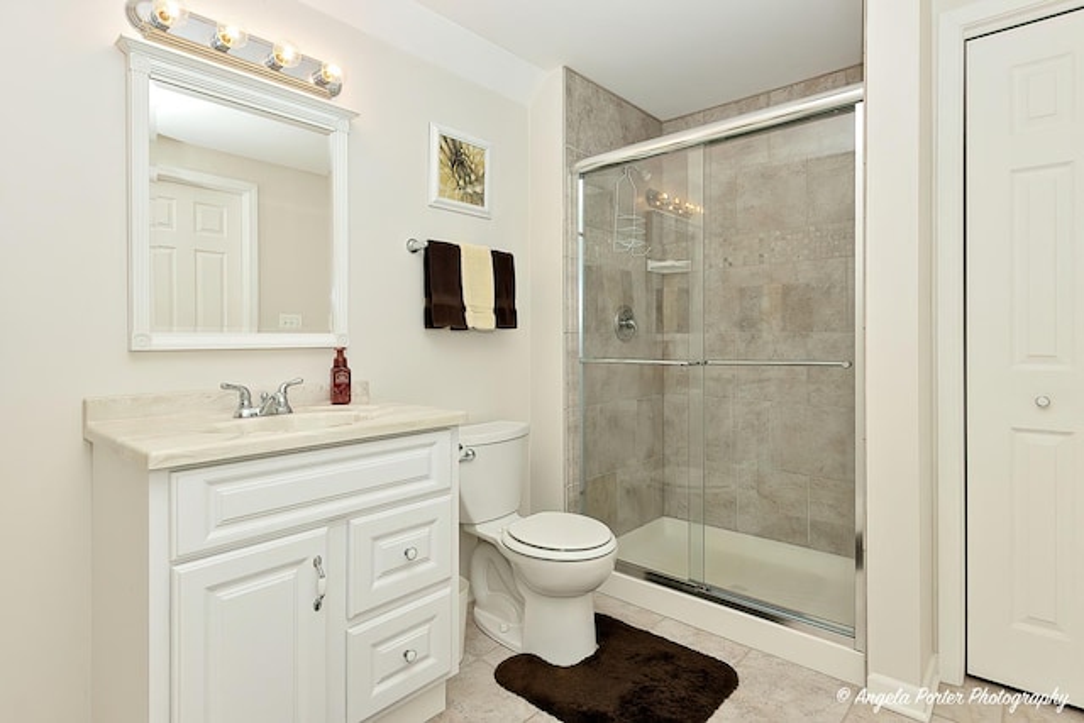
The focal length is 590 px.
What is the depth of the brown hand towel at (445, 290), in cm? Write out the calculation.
Endpoints: (444, 241), (445, 328)
Real span ≈ 33.4 cm
Span in pixels = √((445 - 444)² + (328 - 241)²) = 87 px
Distance = focal length × real span / span in pixels = 590 × 33.4 / 87 = 226.5 cm
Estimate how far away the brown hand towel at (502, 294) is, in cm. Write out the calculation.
Endpoints: (502, 251), (506, 329)
Real span ≈ 32.9 cm
Span in pixels = √((506 - 502)² + (329 - 251)²) = 78 px
Distance = focal length × real span / span in pixels = 590 × 32.9 / 78 = 248.9 cm
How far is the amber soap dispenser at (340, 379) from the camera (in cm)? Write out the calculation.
Endpoints: (341, 347), (340, 405)
Real span ≈ 19.5 cm
Span in pixels = √((341 - 340)² + (405 - 347)²) = 58 px
Distance = focal length × real span / span in pixels = 590 × 19.5 / 58 = 198.4 cm
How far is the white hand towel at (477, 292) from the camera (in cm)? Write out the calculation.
Endpoints: (476, 245), (479, 330)
Real span ≈ 34.5 cm
Span in pixels = √((479 - 476)² + (330 - 245)²) = 85 px
Distance = focal length × real span / span in pixels = 590 × 34.5 / 85 = 239.5 cm
